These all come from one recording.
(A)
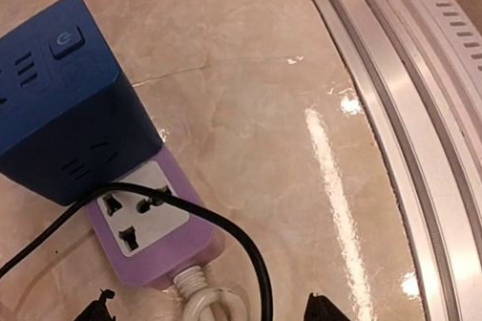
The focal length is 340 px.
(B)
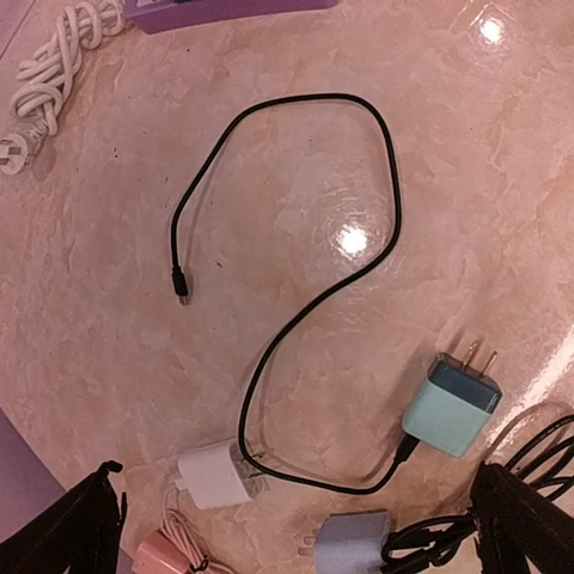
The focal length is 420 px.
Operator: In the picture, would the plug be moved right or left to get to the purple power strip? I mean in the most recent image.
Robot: left
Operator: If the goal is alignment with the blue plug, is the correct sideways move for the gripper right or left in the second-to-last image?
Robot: left
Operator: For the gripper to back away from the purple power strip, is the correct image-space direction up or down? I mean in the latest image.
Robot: down
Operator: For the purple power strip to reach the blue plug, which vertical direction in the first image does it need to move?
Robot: up
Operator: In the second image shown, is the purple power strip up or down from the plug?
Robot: up
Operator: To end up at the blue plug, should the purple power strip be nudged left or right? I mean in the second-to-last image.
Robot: left
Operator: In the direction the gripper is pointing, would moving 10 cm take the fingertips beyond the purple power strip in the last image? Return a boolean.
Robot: False
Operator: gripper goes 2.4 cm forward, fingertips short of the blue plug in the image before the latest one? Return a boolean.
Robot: True
